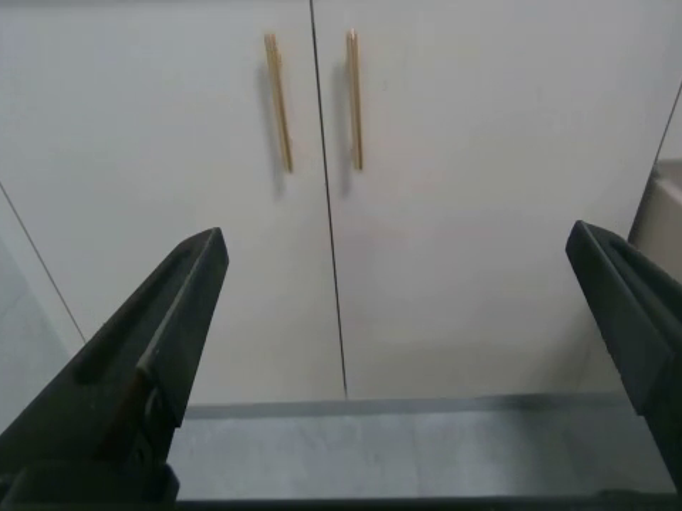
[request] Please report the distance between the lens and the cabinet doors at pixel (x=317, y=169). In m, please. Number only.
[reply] 0.561
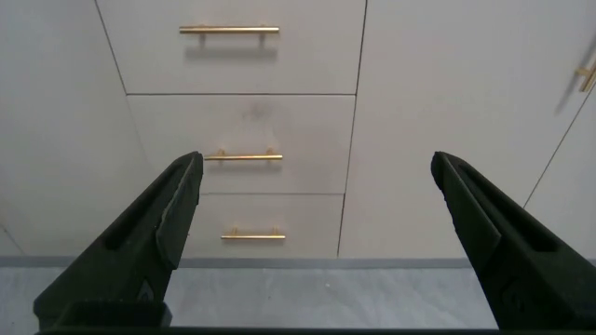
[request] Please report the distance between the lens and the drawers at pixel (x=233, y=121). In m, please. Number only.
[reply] 0.551
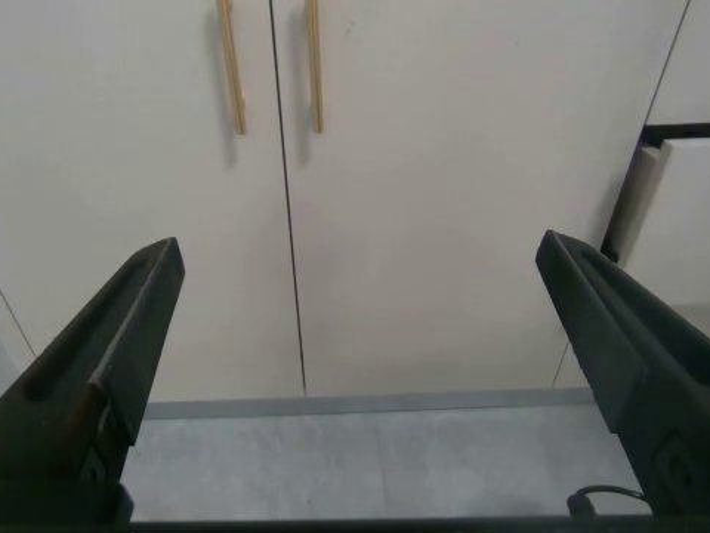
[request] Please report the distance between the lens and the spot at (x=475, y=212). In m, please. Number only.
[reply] 0.605
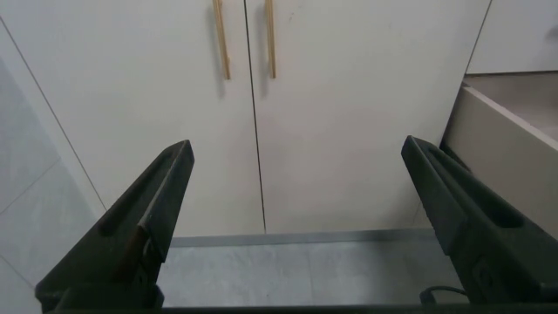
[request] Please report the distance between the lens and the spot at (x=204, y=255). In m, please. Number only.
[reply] 0.859
